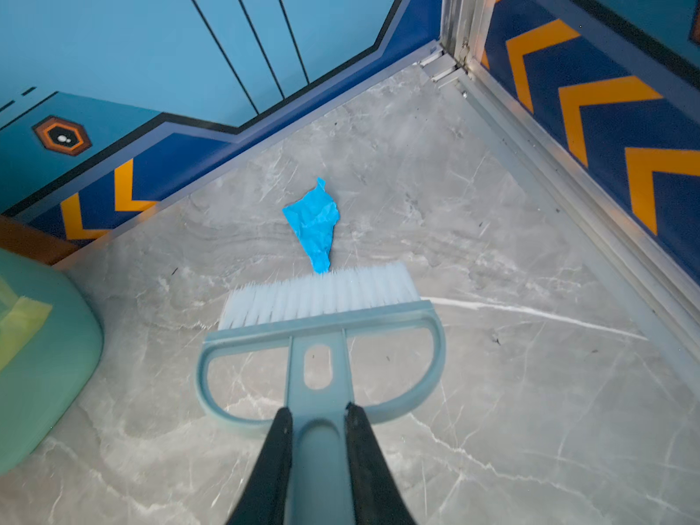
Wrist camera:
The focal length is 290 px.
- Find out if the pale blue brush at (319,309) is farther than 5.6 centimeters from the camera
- yep
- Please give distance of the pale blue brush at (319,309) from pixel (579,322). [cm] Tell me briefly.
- About 22.6 centimeters apart.
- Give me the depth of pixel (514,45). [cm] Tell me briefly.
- Depth: 34.1 centimeters.
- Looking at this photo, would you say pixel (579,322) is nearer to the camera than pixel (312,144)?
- yep
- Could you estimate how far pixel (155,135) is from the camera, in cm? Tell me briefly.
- About 32.1 centimeters.
